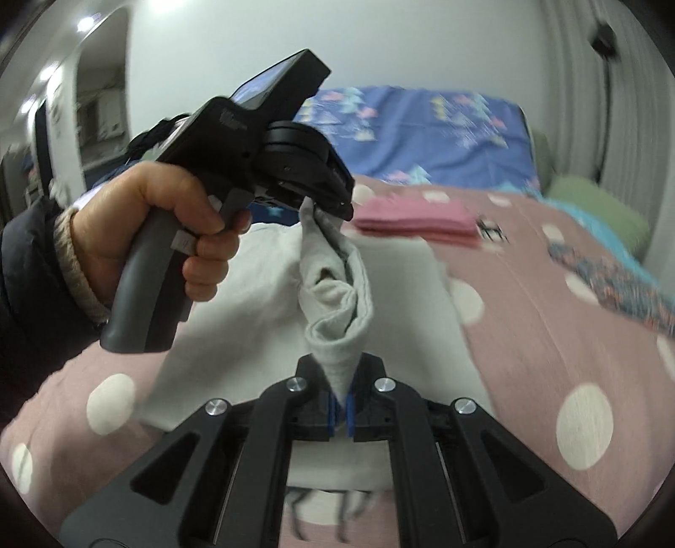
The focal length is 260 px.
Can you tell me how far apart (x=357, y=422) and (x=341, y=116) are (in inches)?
44.98

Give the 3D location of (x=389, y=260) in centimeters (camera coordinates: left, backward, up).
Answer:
(-5.5, -27.9, 0.7)

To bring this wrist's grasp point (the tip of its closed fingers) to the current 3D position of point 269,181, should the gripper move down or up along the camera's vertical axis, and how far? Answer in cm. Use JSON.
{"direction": "up", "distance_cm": 8.8}

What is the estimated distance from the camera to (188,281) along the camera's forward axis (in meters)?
0.120

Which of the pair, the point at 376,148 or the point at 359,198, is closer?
the point at 359,198

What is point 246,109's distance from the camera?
0.102 metres

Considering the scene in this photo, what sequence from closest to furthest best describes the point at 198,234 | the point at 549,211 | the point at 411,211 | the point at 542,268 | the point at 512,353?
the point at 198,234, the point at 512,353, the point at 542,268, the point at 411,211, the point at 549,211

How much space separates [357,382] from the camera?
0.087 metres

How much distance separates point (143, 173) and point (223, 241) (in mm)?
59

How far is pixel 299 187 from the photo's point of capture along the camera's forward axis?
15.8 centimetres

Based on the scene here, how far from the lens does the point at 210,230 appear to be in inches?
4.76

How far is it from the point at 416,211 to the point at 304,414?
1.228 feet

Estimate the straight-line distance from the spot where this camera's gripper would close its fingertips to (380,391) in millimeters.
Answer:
53

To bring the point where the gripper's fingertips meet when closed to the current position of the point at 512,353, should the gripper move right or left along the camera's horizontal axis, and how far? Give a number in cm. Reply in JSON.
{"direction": "right", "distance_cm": 14.4}

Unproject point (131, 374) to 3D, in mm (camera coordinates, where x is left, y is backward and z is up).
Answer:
(189, -166, -99)

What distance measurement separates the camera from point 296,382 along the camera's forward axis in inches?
3.25

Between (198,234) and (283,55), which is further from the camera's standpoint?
(283,55)

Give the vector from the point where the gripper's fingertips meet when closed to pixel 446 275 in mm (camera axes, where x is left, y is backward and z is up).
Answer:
(-119, -143, 27)

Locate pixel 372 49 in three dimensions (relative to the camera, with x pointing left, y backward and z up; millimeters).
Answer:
(-168, -937, 1068)

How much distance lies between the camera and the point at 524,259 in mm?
300

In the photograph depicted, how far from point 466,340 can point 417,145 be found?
0.970 m

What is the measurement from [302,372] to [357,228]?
321 millimetres

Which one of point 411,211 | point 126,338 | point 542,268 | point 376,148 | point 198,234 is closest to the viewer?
point 126,338

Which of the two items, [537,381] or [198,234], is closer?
[198,234]

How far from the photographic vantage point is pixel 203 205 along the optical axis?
110 millimetres

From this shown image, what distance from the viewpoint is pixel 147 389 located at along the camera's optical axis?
15.5cm

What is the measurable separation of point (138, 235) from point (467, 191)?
0.781 m
